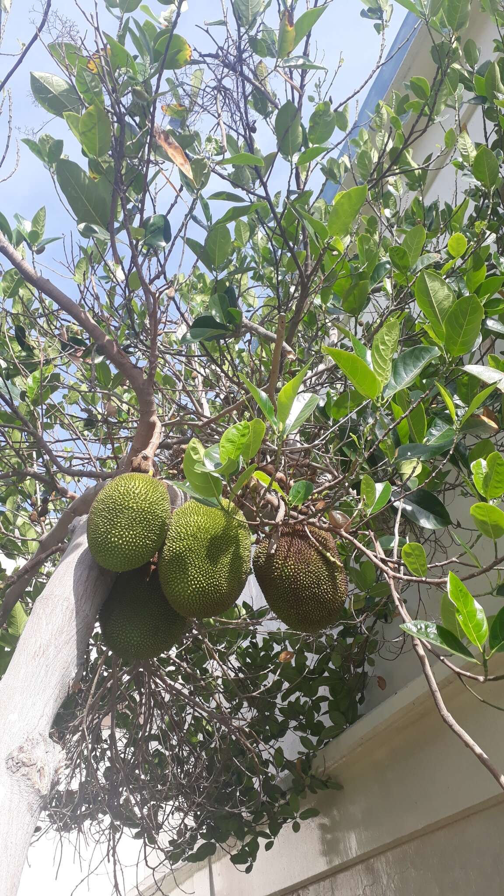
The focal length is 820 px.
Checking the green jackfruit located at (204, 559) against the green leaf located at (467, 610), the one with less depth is the green leaf.
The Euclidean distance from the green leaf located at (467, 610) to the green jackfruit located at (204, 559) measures 2.0 feet.
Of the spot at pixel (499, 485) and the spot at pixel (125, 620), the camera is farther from the spot at pixel (125, 620).
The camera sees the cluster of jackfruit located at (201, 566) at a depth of 6.0 feet.
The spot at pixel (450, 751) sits 8.5 feet from the camera.
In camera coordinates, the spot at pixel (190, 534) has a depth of 6.1 feet.
